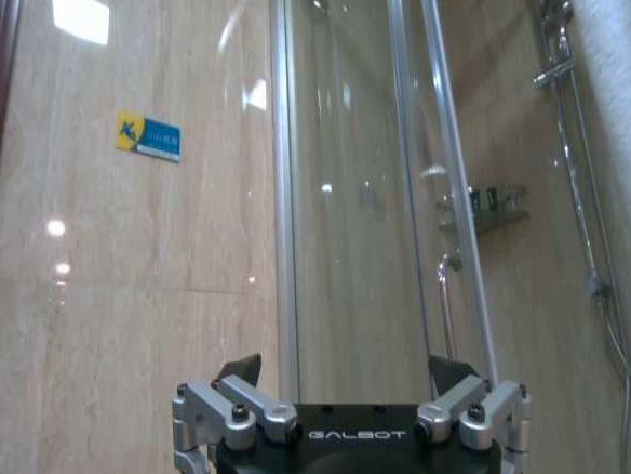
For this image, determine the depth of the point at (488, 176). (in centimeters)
about 130.3 centimeters
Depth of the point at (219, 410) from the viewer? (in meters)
about 0.127 meters
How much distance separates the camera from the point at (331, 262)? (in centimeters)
about 77.8 centimeters
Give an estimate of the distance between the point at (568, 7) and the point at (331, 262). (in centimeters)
about 106.0 centimeters
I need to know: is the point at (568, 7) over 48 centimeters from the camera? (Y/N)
Y
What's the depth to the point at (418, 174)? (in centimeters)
about 53.3 centimeters
